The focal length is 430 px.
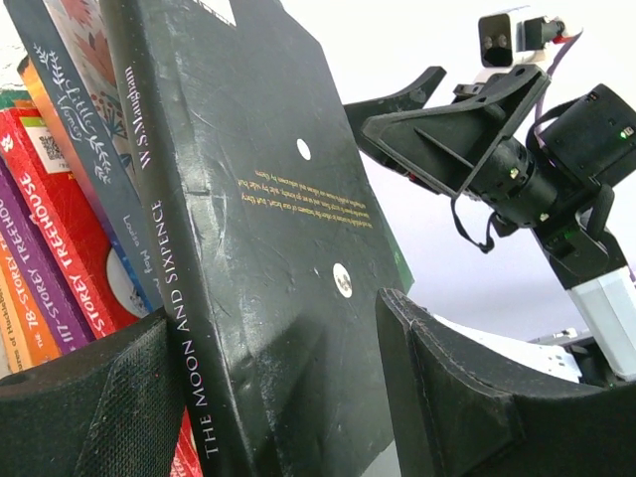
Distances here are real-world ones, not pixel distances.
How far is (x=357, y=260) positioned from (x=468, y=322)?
70.5cm

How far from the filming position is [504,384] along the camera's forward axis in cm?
6.8

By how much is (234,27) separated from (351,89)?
1.973 ft

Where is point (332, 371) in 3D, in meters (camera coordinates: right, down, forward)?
(0.005, 0.044, 0.142)

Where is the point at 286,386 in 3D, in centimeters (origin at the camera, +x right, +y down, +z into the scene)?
(-0.9, 4.0, 11.7)

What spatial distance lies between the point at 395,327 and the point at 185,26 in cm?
11.6

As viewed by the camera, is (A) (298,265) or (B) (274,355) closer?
(B) (274,355)

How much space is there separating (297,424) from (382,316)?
1.70 inches

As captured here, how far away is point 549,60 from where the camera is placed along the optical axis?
33.8 centimetres

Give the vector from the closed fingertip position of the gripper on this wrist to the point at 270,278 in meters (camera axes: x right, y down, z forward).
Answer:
(-0.004, -0.008, -0.019)

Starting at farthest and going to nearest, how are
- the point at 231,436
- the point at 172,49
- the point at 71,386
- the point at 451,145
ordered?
the point at 451,145 → the point at 172,49 → the point at 231,436 → the point at 71,386

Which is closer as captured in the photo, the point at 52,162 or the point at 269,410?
the point at 269,410

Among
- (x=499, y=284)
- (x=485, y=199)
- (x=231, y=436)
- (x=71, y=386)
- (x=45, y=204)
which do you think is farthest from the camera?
(x=499, y=284)

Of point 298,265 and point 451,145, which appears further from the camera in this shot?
point 451,145

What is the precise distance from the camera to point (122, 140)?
177 millimetres

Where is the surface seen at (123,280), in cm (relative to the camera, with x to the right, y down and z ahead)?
(-9.5, 2.1, 20.7)

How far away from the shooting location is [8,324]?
242 millimetres

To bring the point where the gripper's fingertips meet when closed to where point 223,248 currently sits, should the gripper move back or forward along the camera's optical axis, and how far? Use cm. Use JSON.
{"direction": "back", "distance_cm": 3.3}

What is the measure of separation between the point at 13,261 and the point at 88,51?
0.426 feet

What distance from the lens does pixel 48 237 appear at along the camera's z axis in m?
0.196

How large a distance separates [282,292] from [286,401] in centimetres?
3.2

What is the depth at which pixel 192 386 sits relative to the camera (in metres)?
0.103

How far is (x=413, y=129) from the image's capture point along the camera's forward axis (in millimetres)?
283

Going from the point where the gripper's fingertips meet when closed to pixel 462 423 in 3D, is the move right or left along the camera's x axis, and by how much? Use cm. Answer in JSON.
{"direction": "right", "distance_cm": 3.3}

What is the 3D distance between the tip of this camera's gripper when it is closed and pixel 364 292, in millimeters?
50

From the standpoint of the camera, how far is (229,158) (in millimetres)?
133

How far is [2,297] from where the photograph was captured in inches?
9.59
